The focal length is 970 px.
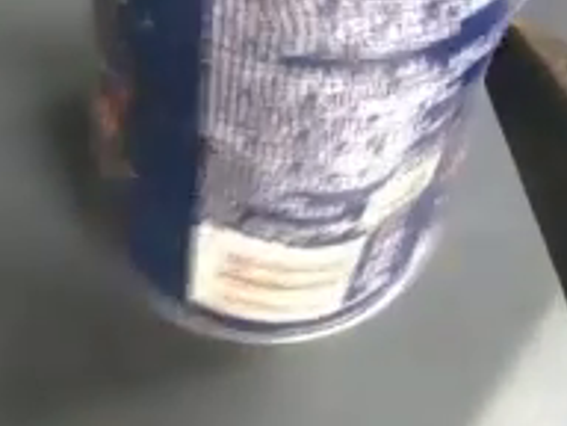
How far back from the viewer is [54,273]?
19.0 cm

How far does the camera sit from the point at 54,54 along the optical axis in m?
0.213

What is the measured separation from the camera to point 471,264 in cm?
20.9

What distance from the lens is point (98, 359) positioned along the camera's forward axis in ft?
0.602

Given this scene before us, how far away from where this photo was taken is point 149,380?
0.602ft

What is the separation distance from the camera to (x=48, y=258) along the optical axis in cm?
19.1
